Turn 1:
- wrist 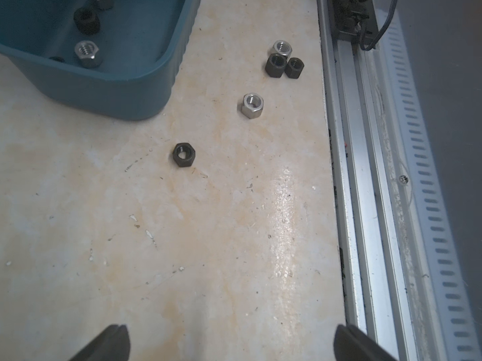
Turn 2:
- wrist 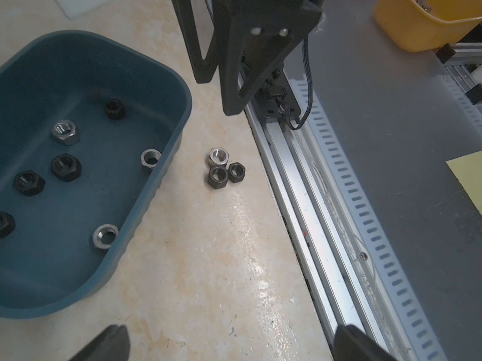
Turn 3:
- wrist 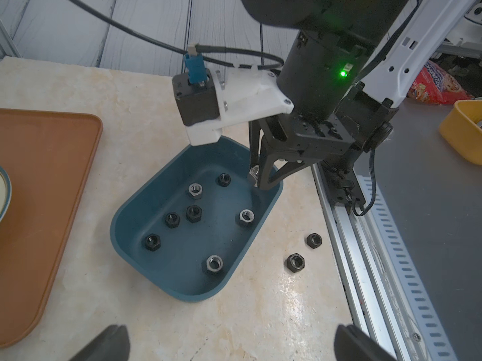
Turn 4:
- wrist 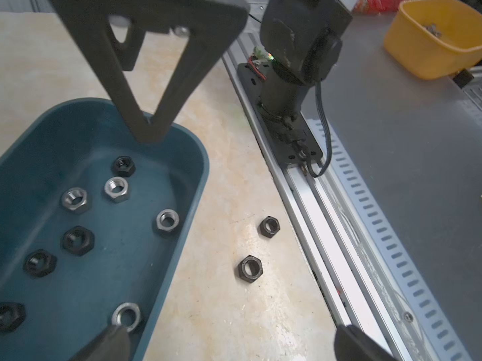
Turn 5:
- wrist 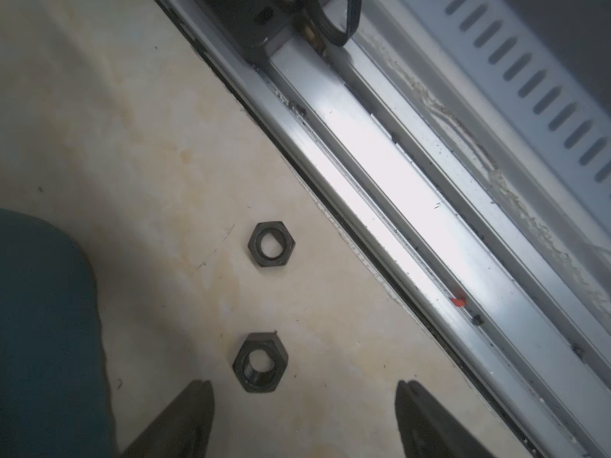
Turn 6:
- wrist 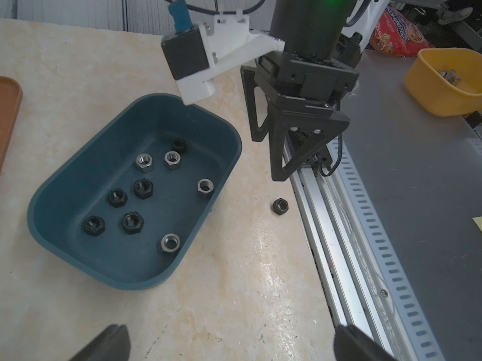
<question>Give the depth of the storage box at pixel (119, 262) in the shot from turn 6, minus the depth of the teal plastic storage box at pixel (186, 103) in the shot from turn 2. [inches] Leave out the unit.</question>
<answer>1.6</answer>
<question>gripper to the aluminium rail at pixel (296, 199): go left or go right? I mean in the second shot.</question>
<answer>right</answer>
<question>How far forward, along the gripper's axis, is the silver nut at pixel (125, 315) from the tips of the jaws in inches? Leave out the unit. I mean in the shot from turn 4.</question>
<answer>3.0</answer>
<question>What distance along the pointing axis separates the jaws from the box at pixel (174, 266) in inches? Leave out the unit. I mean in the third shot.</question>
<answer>7.2</answer>
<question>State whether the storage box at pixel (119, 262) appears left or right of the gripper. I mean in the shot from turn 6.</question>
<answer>left</answer>
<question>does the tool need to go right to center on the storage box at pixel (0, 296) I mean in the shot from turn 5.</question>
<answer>No.</answer>
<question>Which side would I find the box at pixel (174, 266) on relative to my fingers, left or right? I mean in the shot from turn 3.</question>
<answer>left</answer>
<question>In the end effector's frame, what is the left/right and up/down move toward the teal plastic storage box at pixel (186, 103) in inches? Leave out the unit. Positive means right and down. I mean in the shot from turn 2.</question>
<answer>[-1.5, -2.8]</answer>
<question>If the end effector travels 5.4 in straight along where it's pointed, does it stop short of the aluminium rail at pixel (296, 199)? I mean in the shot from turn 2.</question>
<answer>Yes.</answer>
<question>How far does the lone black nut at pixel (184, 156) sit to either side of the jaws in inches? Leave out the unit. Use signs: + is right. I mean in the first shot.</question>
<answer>-1.6</answer>
